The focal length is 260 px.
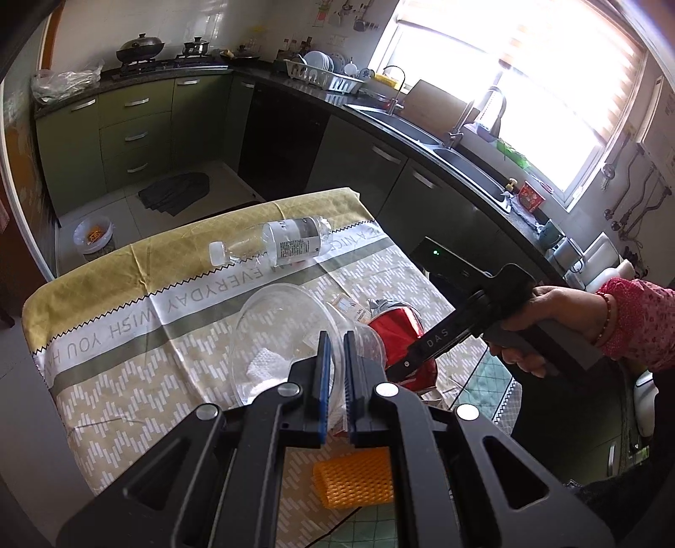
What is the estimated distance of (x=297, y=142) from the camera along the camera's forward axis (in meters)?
1.140

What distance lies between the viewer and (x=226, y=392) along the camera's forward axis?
23.8cm

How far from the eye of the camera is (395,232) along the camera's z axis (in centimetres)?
102.4

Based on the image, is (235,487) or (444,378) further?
(444,378)

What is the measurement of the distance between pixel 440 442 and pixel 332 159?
3.744 ft

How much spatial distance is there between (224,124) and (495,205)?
169.1cm

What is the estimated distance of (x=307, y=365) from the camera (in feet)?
0.319

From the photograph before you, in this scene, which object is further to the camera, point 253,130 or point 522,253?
point 253,130

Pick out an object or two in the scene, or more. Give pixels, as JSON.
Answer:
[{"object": "sink", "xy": [405, 131]}, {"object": "bin", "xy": [94, 236]}, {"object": "orange foam net", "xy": [355, 481]}, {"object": "clear plastic cup", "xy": [291, 337]}, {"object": "clear bottle", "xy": [279, 245]}]

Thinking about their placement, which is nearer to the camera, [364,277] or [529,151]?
[364,277]

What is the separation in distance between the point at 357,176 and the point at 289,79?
0.790 m

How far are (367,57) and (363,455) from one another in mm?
1797

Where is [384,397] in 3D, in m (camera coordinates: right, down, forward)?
(0.016, 0.039, 0.076)

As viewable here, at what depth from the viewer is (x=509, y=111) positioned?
937 mm

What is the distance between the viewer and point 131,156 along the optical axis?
3.524 ft

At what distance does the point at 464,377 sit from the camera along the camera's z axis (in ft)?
1.155

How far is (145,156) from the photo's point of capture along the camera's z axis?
1.162m

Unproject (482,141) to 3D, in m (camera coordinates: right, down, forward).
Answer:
(0.762, -0.698, 1.048)
